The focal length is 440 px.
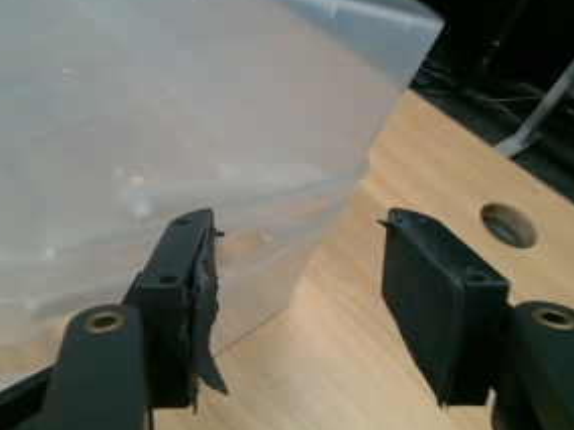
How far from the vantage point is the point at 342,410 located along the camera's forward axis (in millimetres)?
249

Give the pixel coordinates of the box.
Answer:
(87,101)

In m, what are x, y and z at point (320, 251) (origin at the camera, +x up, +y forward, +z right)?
(-0.026, 0.320, 0.024)

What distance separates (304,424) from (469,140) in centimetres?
33.5

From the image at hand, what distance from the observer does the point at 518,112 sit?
1766 mm

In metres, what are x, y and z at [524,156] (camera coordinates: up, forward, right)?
(0.211, 1.614, 0.849)

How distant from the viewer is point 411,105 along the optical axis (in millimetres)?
470

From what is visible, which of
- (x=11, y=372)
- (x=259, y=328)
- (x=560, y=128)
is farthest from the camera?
(x=560, y=128)

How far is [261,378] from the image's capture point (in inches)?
9.87

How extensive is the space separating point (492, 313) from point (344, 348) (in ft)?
0.690

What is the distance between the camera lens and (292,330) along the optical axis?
0.274 meters

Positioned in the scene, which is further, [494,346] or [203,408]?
[203,408]

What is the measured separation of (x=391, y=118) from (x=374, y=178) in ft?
0.317

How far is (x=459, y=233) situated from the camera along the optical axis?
363 mm

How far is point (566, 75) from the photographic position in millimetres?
1412

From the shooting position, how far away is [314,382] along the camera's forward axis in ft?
0.840

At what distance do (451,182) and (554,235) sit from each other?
3.74 inches

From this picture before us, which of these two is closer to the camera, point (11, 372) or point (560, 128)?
point (11, 372)
